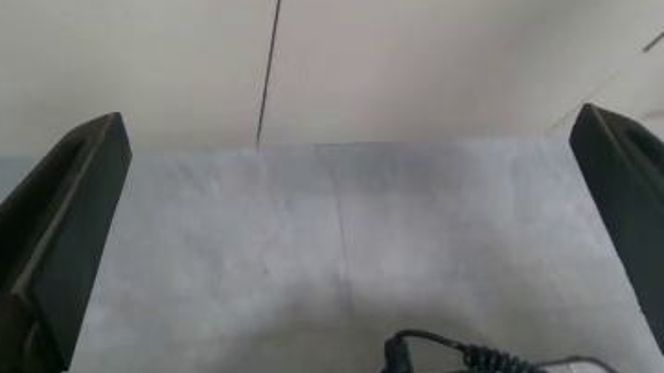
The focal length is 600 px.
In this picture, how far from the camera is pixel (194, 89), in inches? 22.3in
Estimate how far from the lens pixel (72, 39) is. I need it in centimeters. 46.1cm
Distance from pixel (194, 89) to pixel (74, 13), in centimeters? 15.0cm
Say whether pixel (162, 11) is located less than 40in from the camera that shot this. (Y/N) Y
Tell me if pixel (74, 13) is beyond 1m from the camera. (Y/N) N
